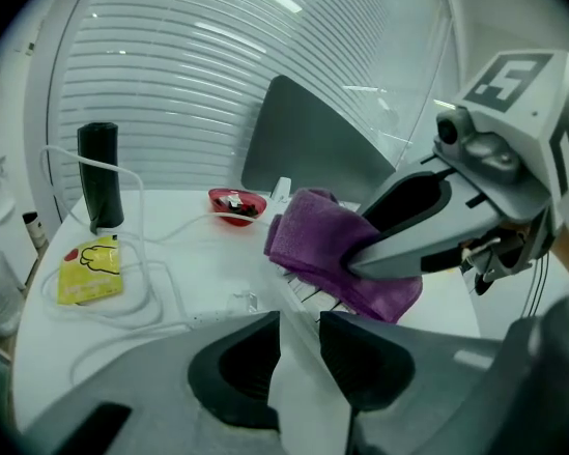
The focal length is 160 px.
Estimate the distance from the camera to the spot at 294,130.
30.9 cm
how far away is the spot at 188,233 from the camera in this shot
19.0 cm
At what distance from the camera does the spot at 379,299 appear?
11.0 cm
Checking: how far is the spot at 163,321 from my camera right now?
9.5 cm
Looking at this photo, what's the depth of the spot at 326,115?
32.2 cm
